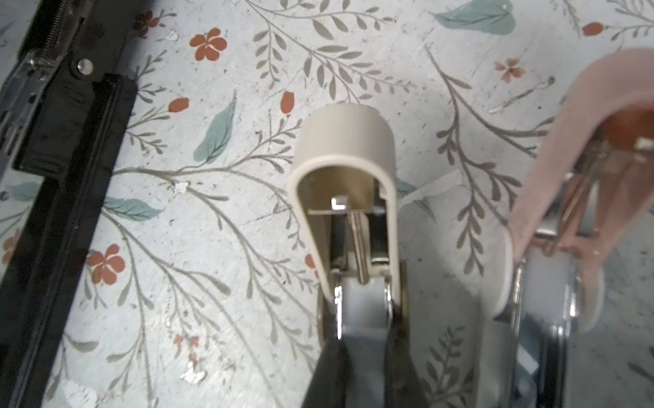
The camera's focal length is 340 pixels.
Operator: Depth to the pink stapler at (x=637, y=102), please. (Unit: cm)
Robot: 5.4 cm
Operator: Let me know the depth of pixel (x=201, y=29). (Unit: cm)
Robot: 15.9 cm
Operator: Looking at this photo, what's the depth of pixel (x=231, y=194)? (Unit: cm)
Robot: 14.5 cm
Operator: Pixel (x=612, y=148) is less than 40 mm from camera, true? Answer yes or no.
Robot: no
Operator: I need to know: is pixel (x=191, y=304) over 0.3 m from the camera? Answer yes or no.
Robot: no
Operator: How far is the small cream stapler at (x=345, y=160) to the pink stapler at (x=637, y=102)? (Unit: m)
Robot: 0.054 m
